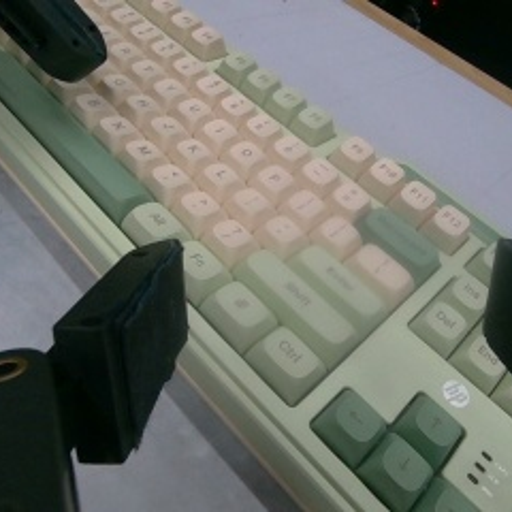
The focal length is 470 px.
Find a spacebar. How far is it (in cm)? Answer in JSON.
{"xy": [109, 186], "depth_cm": 17.8}
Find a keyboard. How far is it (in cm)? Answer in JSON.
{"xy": [180, 148], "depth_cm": 20.2}
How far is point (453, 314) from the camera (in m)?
0.178
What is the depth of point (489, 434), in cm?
15.7
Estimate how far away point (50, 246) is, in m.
0.186
